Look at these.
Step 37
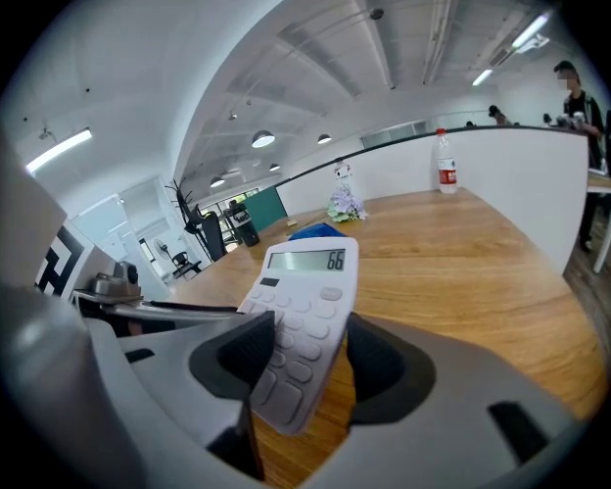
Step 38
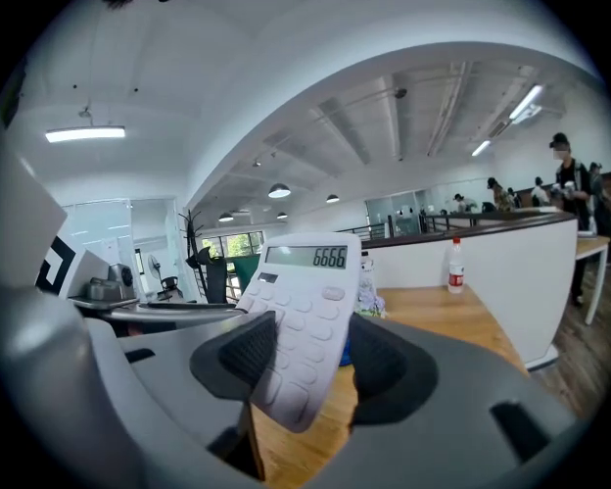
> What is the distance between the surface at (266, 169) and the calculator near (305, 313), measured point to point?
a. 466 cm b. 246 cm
a
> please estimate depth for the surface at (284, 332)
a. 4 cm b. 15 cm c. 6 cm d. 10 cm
d
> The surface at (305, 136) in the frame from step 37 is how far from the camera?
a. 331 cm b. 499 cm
b
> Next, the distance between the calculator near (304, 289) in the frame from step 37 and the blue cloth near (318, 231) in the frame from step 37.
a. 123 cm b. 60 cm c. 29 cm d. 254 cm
c
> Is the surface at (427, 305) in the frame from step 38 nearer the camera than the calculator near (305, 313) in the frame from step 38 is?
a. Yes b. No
b
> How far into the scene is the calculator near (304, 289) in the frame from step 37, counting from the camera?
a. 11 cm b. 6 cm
a
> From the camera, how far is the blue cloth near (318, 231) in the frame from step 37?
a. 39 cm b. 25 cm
a
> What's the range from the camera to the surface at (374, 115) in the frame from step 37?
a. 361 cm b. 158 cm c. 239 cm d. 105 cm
a
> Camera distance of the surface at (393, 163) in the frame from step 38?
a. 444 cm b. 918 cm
a
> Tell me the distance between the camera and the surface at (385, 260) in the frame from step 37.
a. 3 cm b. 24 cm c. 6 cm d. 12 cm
b
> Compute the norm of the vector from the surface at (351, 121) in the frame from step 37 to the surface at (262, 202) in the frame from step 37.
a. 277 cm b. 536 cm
b
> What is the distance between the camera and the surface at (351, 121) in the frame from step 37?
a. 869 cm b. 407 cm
b
